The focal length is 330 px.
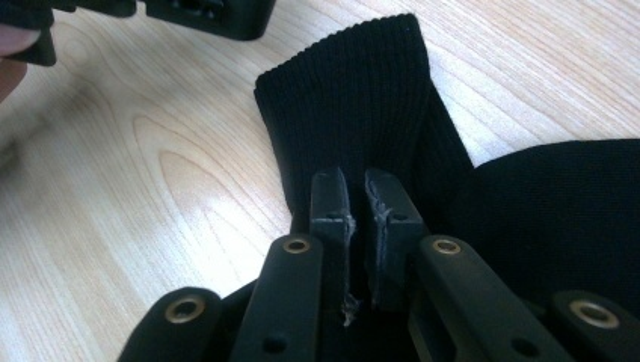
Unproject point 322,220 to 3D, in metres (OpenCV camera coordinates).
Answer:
(0.001, 0.009, 0.077)

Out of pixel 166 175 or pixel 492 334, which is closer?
pixel 492 334

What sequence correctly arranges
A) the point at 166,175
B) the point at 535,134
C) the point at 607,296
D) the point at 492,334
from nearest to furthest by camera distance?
1. the point at 492,334
2. the point at 607,296
3. the point at 535,134
4. the point at 166,175

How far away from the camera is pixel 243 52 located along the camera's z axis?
16.6cm

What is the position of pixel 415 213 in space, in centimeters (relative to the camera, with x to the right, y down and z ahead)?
(2.3, 0.8, 7.9)

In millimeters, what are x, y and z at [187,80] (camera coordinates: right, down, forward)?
(-67, -51, 168)

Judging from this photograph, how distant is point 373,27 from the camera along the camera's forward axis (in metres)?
0.123

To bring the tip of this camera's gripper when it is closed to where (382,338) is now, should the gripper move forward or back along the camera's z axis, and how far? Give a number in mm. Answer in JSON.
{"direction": "back", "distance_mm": 26}

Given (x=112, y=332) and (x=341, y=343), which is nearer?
(x=341, y=343)

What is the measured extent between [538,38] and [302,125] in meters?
0.109

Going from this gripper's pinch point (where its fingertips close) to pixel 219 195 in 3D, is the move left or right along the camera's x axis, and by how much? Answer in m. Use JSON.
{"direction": "left", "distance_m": 0.053}

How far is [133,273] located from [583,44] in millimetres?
215

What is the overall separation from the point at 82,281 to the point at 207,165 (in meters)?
0.077

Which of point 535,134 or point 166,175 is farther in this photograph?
point 166,175

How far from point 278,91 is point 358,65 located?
0.115 ft

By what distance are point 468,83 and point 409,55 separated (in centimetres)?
3.9

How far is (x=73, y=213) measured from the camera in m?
0.159

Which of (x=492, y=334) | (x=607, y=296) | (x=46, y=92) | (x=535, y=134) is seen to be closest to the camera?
(x=492, y=334)

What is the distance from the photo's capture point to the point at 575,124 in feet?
0.415

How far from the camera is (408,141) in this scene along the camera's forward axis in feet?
0.352

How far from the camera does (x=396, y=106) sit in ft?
0.365

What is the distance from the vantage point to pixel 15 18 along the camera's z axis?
84 millimetres

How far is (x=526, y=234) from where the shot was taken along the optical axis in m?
0.093

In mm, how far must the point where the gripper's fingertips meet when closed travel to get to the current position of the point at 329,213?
34

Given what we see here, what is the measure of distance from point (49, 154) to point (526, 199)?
0.716 feet

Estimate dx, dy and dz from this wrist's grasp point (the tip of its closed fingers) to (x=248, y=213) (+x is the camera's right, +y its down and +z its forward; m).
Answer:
(-0.039, 0.008, 0.029)

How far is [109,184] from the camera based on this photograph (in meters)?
0.159
